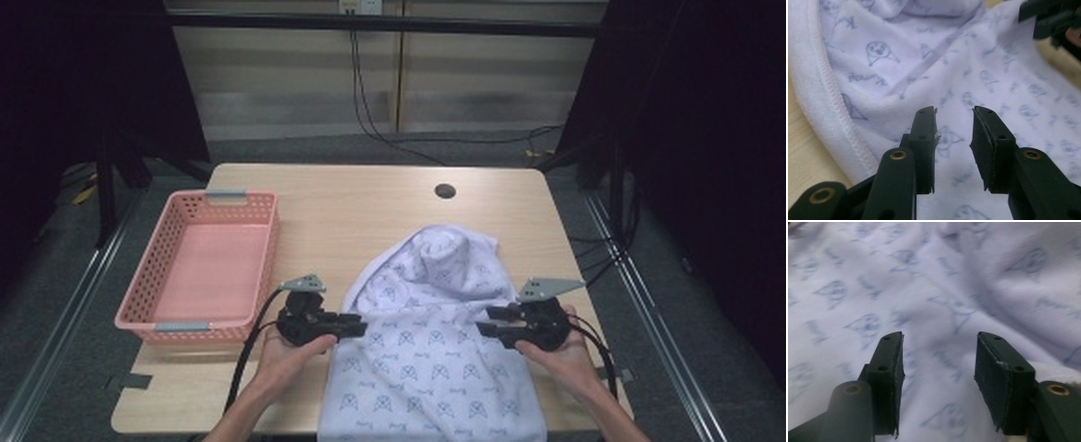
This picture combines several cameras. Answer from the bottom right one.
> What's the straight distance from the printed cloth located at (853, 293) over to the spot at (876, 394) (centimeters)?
15.9cm
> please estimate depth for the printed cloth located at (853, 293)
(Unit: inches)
8.3in from the camera.
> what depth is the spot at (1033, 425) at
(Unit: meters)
0.073m, roughly.
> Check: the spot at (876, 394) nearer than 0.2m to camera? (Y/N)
Y
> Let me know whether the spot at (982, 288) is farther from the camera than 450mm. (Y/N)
N
